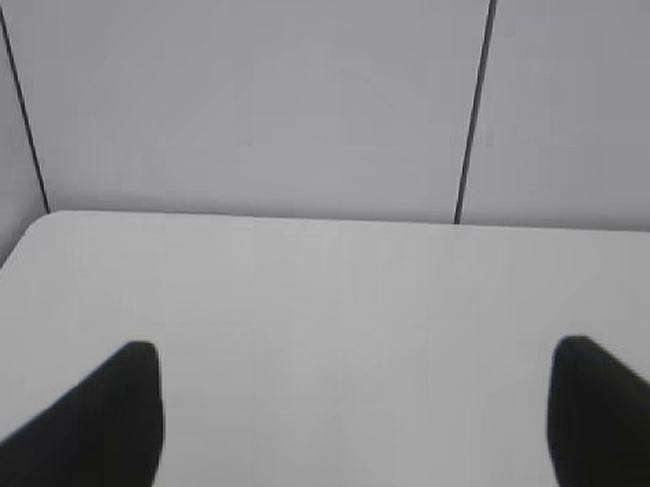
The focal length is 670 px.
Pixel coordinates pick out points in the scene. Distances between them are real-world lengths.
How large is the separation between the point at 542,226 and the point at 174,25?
1.326 ft

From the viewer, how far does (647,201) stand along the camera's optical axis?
0.65 metres

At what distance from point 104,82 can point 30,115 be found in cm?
8.3

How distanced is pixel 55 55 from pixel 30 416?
311 millimetres

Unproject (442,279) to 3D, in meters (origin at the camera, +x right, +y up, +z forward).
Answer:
(0.104, -0.032, 0.597)

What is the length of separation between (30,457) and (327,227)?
584mm

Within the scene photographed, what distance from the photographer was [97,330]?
1.807ft

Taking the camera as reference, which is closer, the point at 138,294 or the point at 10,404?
the point at 10,404

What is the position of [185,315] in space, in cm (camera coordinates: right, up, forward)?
(-11.4, -5.8, 56.3)

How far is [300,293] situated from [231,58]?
0.22 meters

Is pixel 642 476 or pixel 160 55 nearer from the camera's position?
pixel 642 476

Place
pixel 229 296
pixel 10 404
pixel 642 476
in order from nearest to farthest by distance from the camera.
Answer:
pixel 642 476 → pixel 10 404 → pixel 229 296

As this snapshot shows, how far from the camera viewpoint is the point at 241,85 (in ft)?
1.99

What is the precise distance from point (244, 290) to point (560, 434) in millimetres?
485

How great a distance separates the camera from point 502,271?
23.86 inches

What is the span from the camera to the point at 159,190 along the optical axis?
68.0cm

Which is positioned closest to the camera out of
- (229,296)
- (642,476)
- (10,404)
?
(642,476)

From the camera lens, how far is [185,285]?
1.957 feet

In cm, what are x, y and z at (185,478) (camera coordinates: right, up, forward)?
(-8.7, -14.6, 44.0)

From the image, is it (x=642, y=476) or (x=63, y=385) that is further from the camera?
(x=63, y=385)

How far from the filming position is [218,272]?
61.0 cm

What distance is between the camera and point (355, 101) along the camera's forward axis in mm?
611

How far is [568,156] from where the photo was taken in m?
0.63
